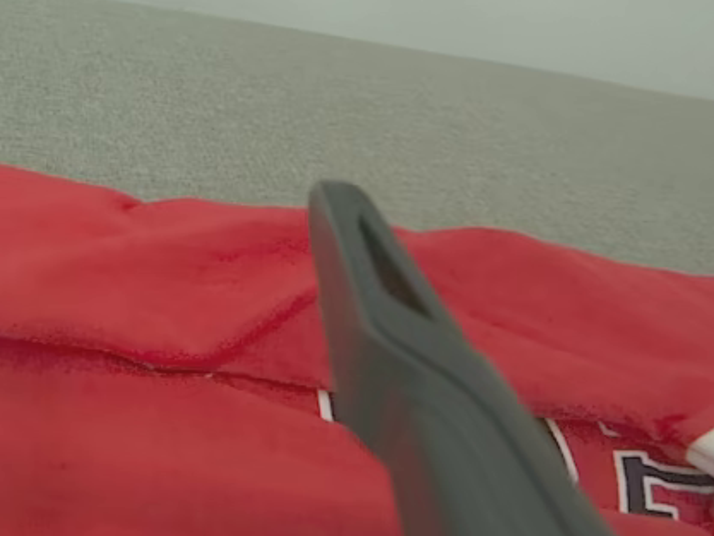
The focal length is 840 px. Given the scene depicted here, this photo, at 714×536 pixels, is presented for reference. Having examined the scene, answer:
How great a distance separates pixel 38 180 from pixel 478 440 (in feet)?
0.68

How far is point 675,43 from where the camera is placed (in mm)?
844

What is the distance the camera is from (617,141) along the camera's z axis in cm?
49.9

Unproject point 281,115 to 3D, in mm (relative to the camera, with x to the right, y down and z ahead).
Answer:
(-32, -67, 372)

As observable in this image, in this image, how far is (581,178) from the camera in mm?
435

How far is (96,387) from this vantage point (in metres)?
0.21

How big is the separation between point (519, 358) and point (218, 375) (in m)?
0.10

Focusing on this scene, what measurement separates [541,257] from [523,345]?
3.3cm

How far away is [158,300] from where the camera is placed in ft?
0.74

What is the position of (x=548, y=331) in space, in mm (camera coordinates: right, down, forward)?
(59, 18, 301)

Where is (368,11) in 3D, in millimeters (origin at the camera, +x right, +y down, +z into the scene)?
(13, -214, 698)

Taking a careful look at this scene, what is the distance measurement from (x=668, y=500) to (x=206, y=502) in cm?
15.1

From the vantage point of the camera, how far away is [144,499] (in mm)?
198

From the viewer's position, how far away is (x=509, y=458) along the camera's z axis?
0.07 meters

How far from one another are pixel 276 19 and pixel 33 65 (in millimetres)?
369

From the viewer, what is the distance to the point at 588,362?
0.29 m

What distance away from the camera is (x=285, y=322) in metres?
0.24
